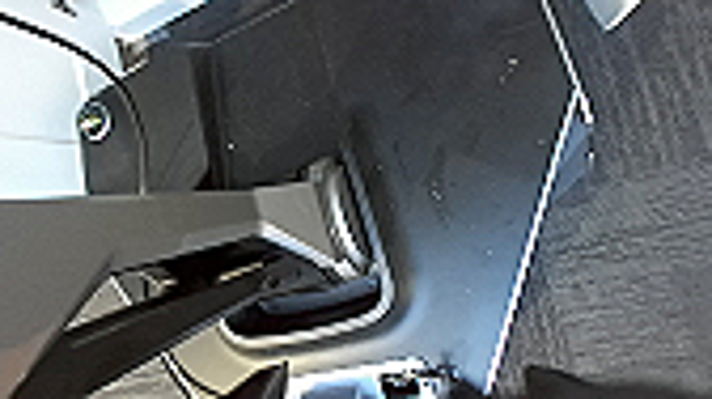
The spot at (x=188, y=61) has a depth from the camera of 20.2in.
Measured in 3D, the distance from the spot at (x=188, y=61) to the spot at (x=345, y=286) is 14.8in.
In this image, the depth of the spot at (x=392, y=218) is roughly 15.9in.
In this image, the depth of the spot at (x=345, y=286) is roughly 17.5in.
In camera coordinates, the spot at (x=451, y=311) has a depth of 14.9in.
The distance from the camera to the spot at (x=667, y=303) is 22.8in.
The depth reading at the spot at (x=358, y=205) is 15.0in.
